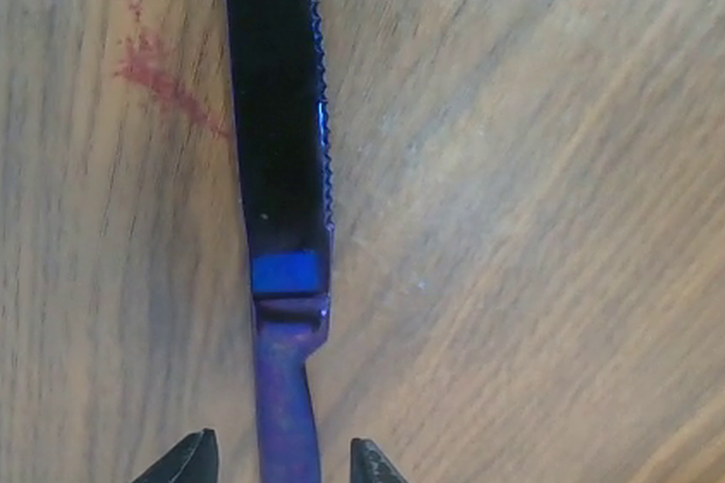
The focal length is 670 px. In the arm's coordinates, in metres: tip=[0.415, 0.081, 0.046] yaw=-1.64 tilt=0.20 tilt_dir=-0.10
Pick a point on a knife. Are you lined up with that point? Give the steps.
Knife: pixel (289, 456)
Going straight down, the gripper lands at: (284, 372)
Gap right in the picture ~ 0.001 m
Gap up in the picture ~ -0.030 m
Picture right, in the arm's axes = (cos(yaw), sin(yaw)) = (cos(-1.64), sin(-1.64)) = (-0.069, -0.998)
Picture up, in the arm's axes = (-sin(yaw), cos(yaw)) = (0.998, -0.069)
Move = gap right * picture right + gap up * picture up = 0.001 * (-0.069, -0.998) + (-0.030) * (0.998, -0.069) = (-0.030, 0.001) m
New position = tip + move = (0.415, 0.081) + (-0.030, 0.001) = (0.385, 0.082) m
Distance to move = sqrt((-0.030)**2 + 0.001**2) = 0.030 m
Lined up (within 0.02 m)? 0.030 >= 0.02, so no
